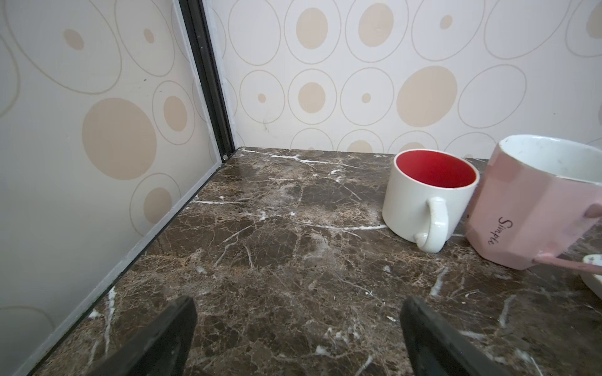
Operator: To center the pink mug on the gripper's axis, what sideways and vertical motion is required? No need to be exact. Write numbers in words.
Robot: Right nineteen centimetres and up zero centimetres.
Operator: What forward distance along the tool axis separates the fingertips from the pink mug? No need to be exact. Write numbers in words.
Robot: Eight centimetres.
